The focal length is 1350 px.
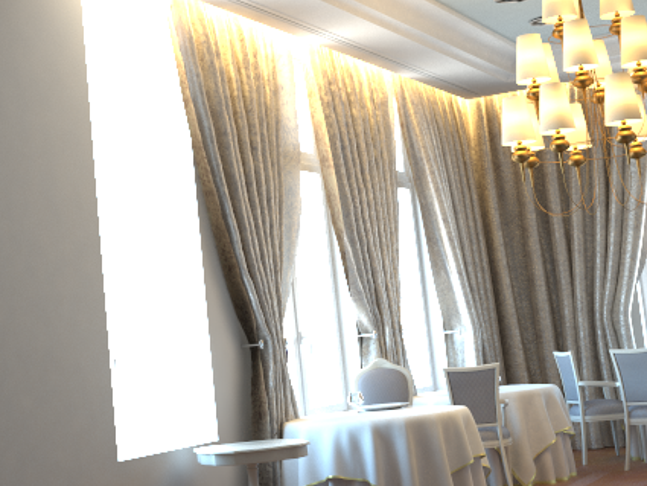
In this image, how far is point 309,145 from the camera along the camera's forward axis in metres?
12.8

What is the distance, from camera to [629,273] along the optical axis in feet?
49.5

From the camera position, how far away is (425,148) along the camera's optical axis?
567 inches

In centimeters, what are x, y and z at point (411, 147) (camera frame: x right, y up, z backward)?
(93, 102, -1449)

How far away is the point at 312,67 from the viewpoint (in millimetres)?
12434

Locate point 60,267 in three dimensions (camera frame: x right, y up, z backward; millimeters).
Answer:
(-1663, -157, -8445)

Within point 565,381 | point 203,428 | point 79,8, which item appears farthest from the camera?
point 565,381

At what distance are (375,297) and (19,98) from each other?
17.2 ft

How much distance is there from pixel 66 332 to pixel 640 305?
28.4 ft

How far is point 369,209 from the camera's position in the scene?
12.9 m

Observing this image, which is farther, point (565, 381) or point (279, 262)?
point (565, 381)

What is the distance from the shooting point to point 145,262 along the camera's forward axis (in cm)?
1035

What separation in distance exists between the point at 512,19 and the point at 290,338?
3.89 m

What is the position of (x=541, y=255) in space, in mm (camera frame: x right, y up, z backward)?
(2433, -125, -15608)

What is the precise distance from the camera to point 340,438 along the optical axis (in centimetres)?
998

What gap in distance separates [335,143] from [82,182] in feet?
13.3

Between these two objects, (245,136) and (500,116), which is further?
(500,116)

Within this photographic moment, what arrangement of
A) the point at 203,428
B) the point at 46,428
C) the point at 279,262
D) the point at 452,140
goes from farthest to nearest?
the point at 452,140 → the point at 279,262 → the point at 203,428 → the point at 46,428

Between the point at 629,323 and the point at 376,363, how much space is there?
4.32 m

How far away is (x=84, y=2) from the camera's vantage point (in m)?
9.81

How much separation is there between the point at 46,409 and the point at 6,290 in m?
0.79

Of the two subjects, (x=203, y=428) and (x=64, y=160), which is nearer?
(x=64, y=160)

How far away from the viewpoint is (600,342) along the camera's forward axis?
15.3 m
